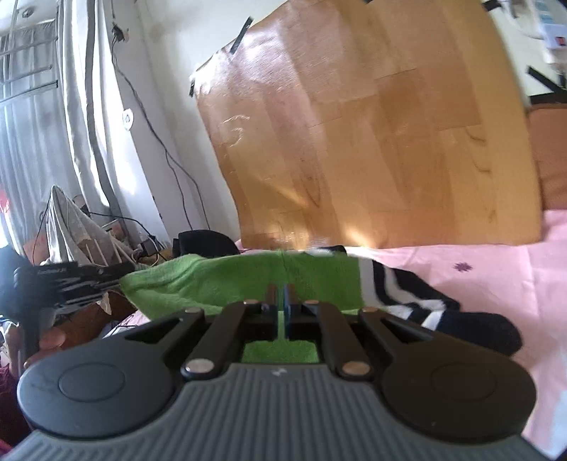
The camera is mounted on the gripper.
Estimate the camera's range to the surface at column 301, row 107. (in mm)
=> 510 mm
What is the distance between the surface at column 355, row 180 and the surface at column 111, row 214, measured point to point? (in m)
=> 0.988 m
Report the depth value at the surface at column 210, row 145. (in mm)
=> 742 mm
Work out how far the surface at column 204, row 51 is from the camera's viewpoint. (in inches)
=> 23.1 in
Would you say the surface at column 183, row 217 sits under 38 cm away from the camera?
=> No
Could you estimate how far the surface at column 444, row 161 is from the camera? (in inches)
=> 14.6 in
